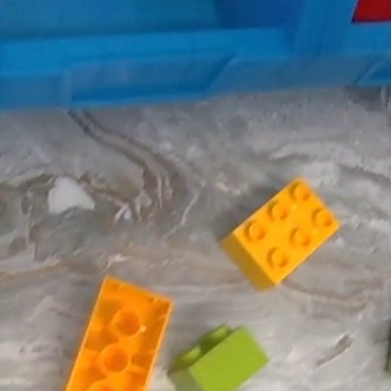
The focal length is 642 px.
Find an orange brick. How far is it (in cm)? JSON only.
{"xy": [116, 359], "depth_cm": 26.6}
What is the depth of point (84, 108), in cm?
28.6
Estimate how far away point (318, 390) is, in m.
0.304
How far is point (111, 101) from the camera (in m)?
0.286
